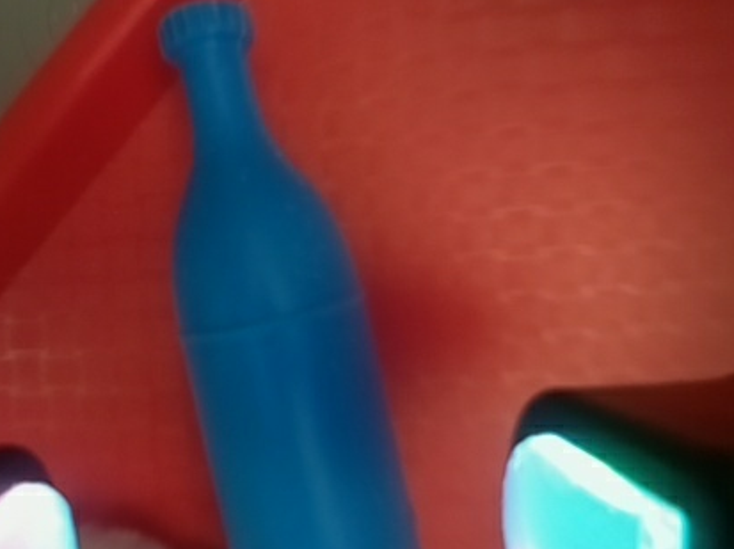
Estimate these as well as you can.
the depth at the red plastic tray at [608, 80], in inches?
5.2 in
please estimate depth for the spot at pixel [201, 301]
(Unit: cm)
10.8 cm
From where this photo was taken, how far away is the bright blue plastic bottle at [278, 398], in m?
0.103 m
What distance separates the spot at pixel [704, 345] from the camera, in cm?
13.5 cm
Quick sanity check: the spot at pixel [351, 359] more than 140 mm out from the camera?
No
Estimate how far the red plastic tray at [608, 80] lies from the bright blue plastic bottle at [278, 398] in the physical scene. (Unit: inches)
3.9 in
